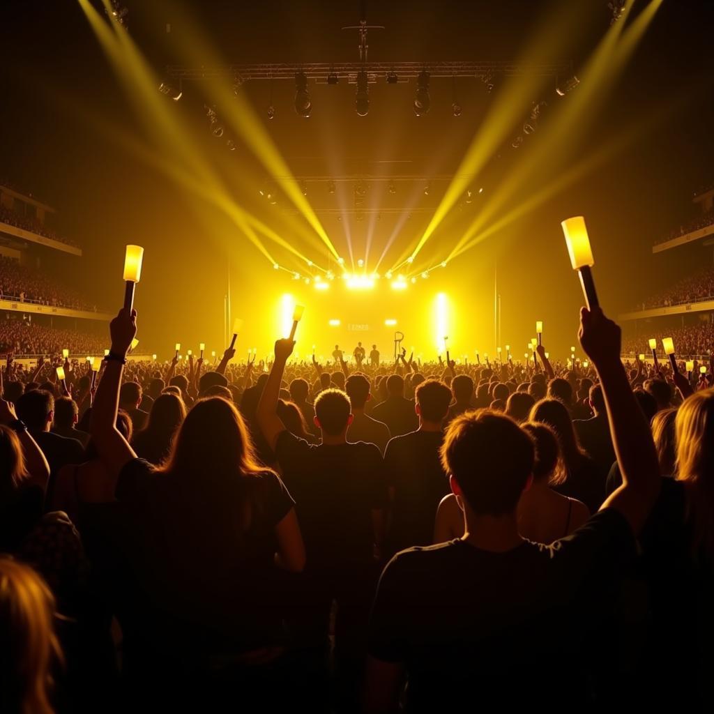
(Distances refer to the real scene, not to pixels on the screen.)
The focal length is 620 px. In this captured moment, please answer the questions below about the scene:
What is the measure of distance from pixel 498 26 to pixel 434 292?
2702 centimetres

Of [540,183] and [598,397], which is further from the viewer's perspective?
[540,183]

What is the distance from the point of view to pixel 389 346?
148 feet

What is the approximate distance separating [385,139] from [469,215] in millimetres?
12141

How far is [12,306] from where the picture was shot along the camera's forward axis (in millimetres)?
32219

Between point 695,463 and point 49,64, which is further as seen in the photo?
point 49,64

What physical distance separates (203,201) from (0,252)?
16262mm

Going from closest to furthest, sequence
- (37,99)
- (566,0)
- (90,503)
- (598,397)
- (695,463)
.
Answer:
1. (695,463)
2. (90,503)
3. (598,397)
4. (566,0)
5. (37,99)

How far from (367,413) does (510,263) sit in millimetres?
30897

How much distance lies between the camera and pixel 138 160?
26.2m

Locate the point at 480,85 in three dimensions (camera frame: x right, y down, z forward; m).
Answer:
(3.66, -8.03, 18.41)

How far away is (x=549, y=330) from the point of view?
35688 mm

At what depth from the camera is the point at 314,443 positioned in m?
6.02

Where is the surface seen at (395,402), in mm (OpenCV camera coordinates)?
(436, 514, 7004)

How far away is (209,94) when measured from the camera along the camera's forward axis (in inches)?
731

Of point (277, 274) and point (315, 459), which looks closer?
point (315, 459)

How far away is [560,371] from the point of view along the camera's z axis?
16156 millimetres

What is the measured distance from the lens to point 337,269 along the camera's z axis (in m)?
43.5

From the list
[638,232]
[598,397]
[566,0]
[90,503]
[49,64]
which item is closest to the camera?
[90,503]

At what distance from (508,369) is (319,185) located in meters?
16.1

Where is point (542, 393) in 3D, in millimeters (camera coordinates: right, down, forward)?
(2466, 488, 8289)

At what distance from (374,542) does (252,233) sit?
33.5m

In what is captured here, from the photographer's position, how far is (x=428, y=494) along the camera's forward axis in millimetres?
4238
